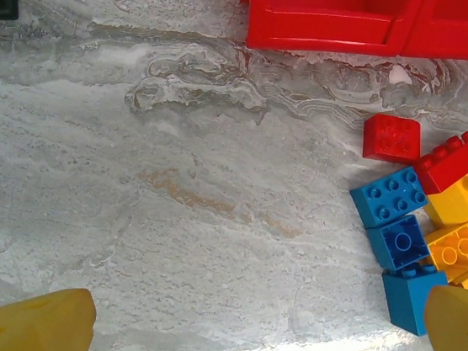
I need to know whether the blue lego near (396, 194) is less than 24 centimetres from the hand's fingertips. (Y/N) Y
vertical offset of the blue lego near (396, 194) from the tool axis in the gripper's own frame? In the gripper's own frame, the vertical correction needed to align with the blue lego near (396, 194) is 1.7 inches down.
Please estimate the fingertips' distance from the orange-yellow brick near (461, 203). It's 8.7 inches.
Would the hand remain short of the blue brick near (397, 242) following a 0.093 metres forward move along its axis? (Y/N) Y
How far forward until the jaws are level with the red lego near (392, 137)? I'd say 6.9 inches.
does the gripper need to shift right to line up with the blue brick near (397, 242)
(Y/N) Y
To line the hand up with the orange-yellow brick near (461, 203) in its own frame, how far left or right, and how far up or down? Move 6.1 inches right and 2.0 inches down.
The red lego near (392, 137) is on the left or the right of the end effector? Right, that's it.
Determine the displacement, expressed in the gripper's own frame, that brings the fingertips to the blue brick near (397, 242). Shift 4.2 inches right, 3.0 inches down and 5.4 inches forward.
